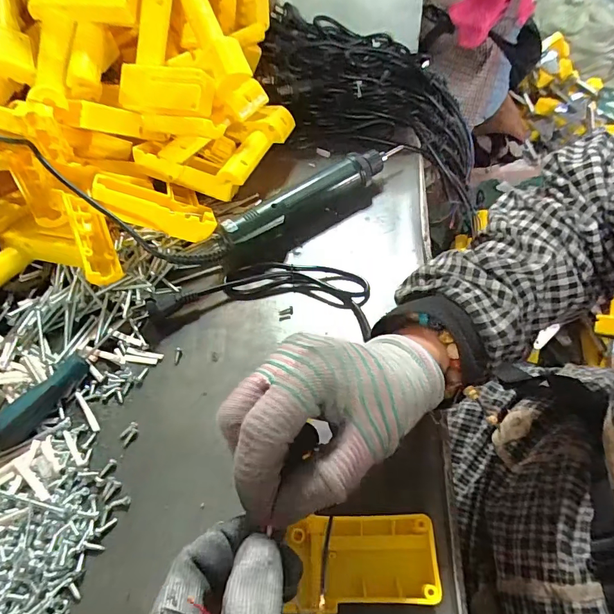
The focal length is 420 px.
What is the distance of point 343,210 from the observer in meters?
0.480

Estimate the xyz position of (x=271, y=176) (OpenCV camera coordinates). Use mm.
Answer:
(-47, -174, 555)

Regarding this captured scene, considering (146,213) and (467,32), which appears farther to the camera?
(467,32)

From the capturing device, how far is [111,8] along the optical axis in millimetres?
464

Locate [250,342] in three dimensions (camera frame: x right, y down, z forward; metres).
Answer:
(-0.050, 0.031, 0.368)

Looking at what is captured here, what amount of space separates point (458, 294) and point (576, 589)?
20.3cm

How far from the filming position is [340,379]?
0.636ft

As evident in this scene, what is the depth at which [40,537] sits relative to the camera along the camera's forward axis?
27.4 cm

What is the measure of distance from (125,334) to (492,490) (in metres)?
0.368

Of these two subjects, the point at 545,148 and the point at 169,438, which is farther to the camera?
the point at 545,148

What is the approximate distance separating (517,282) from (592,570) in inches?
7.60

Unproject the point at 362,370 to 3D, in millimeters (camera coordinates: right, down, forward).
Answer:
(27, 31, 201)

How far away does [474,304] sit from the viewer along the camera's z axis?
0.858 feet

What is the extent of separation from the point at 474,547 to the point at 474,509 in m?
0.038

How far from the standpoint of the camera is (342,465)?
0.622ft

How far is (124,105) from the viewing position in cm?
48.1

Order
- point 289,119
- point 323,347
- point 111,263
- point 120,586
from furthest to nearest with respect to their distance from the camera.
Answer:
point 289,119 > point 111,263 > point 120,586 > point 323,347

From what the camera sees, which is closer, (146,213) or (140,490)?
(140,490)

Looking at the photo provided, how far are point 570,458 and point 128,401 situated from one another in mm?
352

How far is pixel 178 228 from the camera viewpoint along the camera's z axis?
1.377ft

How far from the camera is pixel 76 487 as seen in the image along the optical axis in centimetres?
29.6

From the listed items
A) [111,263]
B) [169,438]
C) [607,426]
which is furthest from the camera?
[111,263]

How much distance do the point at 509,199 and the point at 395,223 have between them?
13.6 cm
